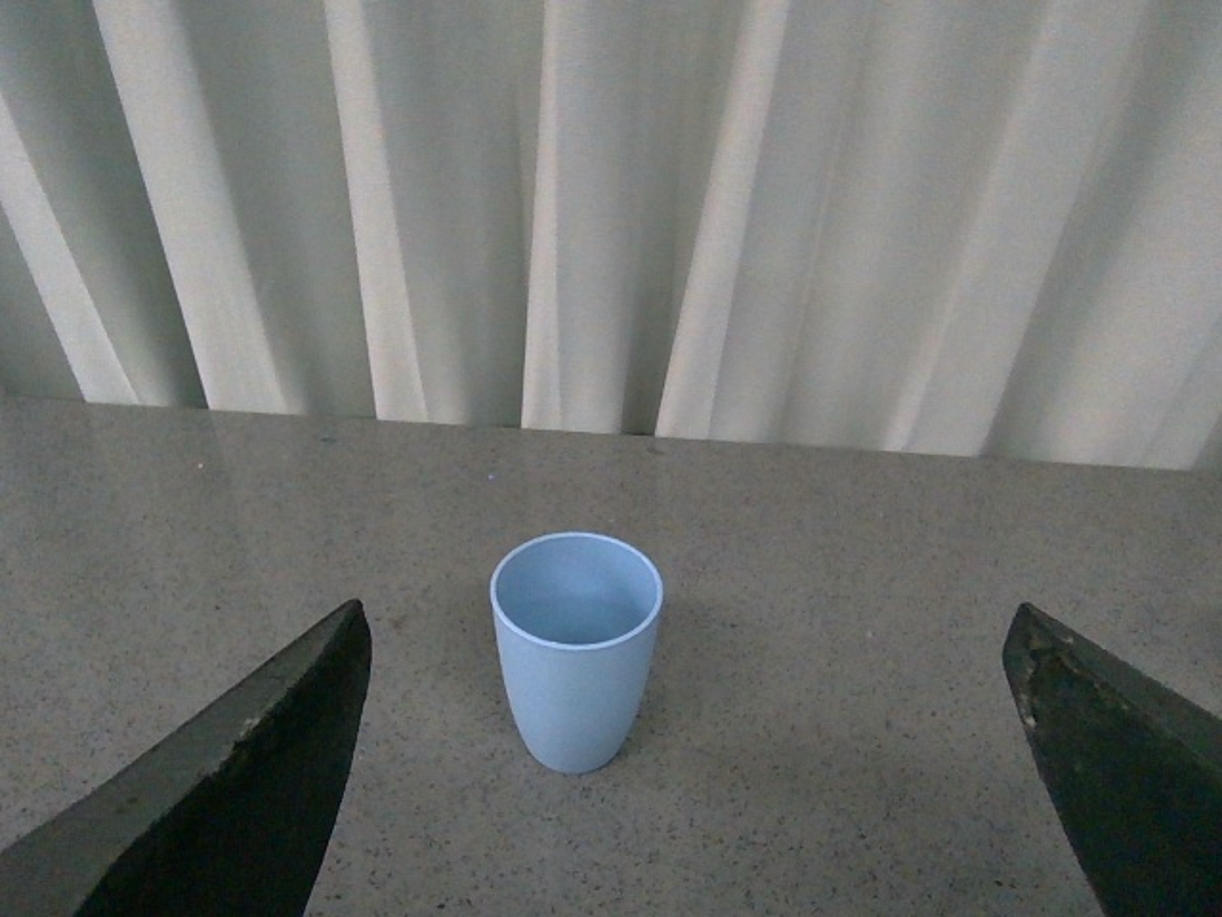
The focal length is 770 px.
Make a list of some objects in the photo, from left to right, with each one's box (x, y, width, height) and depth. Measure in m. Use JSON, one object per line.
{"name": "white curtain", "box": [0, 0, 1222, 470], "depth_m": 0.577}
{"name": "light blue cup", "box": [491, 533, 172, 241], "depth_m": 0.404}

